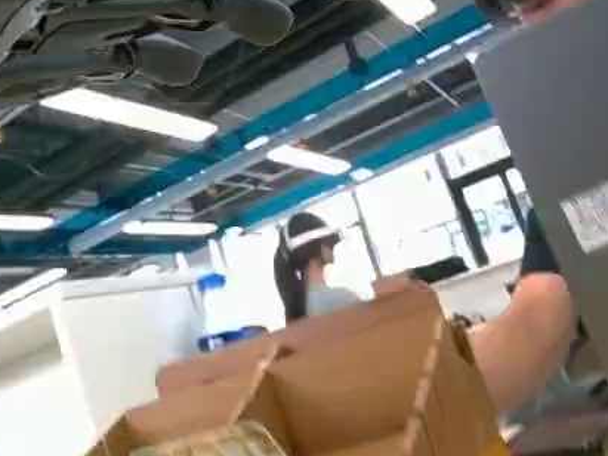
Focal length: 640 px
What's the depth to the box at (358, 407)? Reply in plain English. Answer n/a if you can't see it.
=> Seen from the camera, the box at (358, 407) lies at a depth of 31.3 centimetres.
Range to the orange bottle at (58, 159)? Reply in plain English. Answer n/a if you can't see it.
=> n/a
